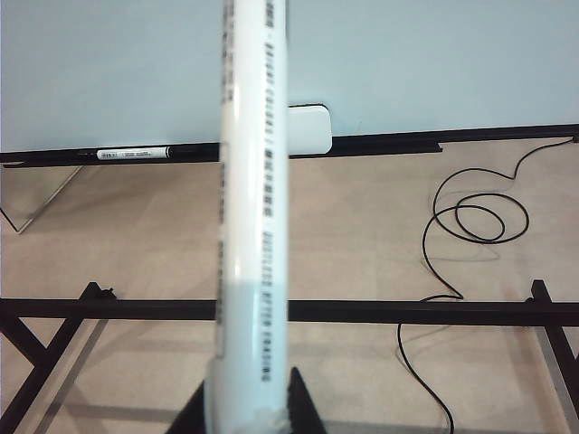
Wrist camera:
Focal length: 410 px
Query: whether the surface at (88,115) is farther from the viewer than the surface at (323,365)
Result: no
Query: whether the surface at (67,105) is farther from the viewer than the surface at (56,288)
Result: no
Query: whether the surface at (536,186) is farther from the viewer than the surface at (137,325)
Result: yes
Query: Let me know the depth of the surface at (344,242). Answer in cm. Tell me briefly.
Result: The surface at (344,242) sits about 137 centimeters away.
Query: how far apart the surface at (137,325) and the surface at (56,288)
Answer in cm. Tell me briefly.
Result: Straight line: 39 centimeters.
